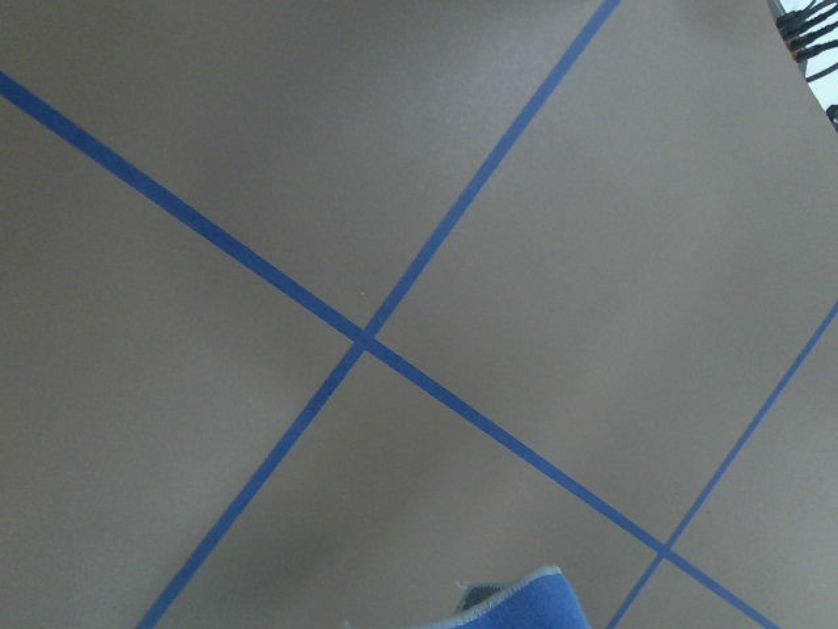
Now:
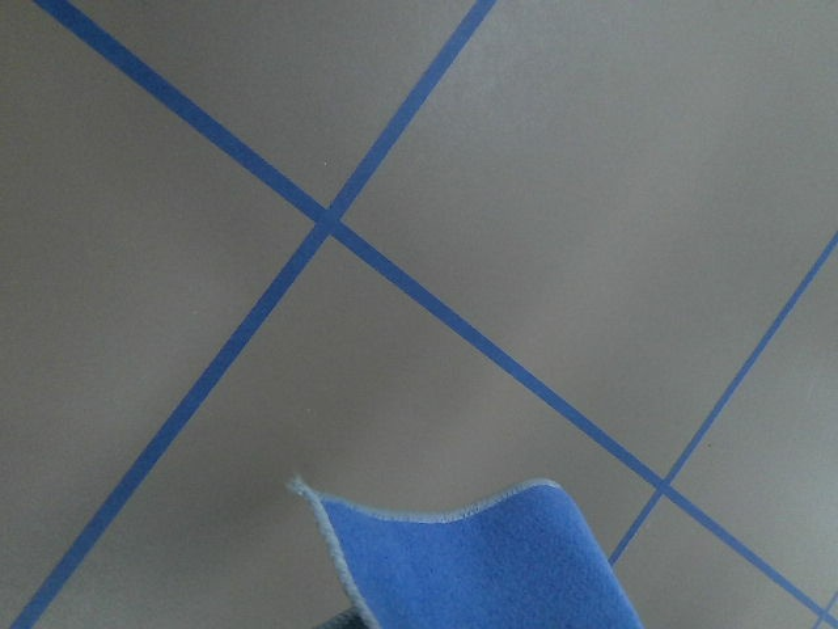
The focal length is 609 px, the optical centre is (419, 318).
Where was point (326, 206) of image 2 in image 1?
[363, 327]
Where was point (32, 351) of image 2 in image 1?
[121, 459]
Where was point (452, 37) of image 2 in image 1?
[471, 182]
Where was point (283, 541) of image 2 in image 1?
[322, 609]
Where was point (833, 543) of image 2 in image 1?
[832, 597]
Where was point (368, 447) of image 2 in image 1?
[396, 526]
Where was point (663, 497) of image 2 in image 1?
[664, 560]
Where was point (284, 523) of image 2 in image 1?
[323, 593]
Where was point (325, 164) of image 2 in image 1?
[362, 293]
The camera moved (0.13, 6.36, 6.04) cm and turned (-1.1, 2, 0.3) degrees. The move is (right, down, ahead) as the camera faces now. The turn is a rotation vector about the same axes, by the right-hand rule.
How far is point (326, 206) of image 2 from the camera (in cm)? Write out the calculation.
In image 1: (363, 327)
Lens distortion: small
Without the rotation = (363, 327) rotated by (1.1, -2, -0.3) degrees = (342, 316)
Disparity in y = 316 − 206 = 110 px
Pixels from centre = 316 − 318 = -2 px
Depth = (focal length × move down − pixels from centre × move ahead) / disparity = (609 × 6.36 − (-2) × 6.04) / 110 = (3873.24 − (-12.08)) / 110 = 3885.32 / 110 = 35.3 cm
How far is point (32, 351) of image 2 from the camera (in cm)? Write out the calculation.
In image 1: (121, 459)
Lens distortion: small
Without the rotation = (121, 459) rotated by (1.1, -2, -0.3) degrees = (96, 451)
Disparity in y = 451 − 351 = 100 px
Pixels from centre = 451 − 318 = 133 px
Depth = (focal length × move down − pixels from centre × move ahead) / disparity = (609 × 6.36 − 133 × 6.04) / 100 = (3873.24 − 803.32) / 100 = 3069.92 / 100 = 30.7 cm
